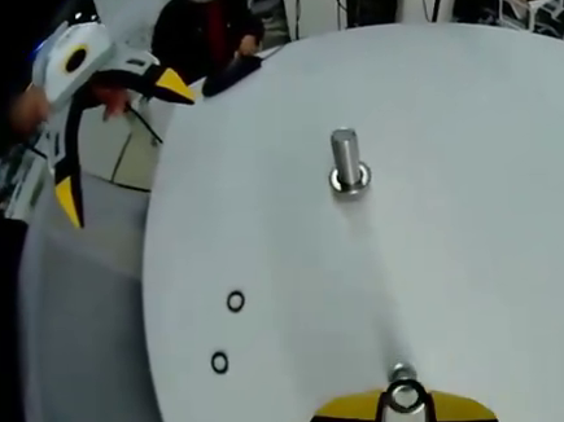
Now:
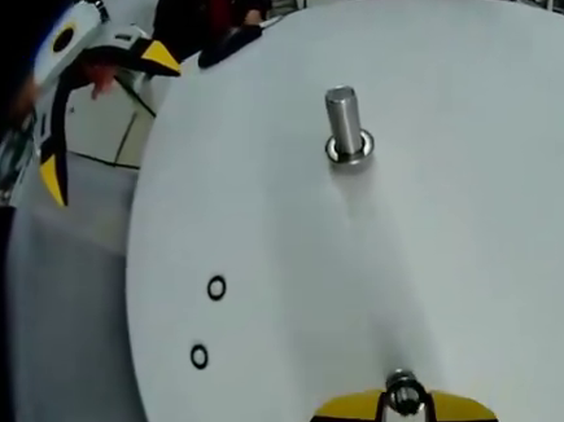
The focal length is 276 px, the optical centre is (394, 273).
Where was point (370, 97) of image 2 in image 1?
[366, 126]
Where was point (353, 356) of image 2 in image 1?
[358, 357]
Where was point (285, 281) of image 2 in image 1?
[298, 295]
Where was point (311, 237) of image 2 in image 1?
[319, 257]
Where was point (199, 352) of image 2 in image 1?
[219, 359]
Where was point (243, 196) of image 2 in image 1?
[255, 220]
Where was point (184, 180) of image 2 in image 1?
[198, 204]
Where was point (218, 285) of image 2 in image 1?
[237, 298]
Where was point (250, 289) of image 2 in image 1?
[266, 302]
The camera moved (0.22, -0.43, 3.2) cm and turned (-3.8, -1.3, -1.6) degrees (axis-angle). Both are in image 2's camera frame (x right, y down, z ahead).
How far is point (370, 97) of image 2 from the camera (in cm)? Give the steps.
In image 1: (366, 126)
Lens distortion: too large to triangulate
Depth ≈ 21.6 cm
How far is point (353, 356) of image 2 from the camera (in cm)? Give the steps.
In image 1: (358, 357)
Lens distortion: small
Without the rotation = (358, 357) rotated by (3.8, 1.3, 1.6) degrees = (363, 336)
Disparity in y = 336 - 356 = -20 px
Pixels from centre = 336 - 273 = 63 px
Depth = (focal length × move down - pixels from centre × move ahead) / disparity = (276 × (-0.43) - 63 × 3.2) / (-20) = (-118.68 - 201.6) / (-20) = -320.28 / (-20) = 16.0 cm
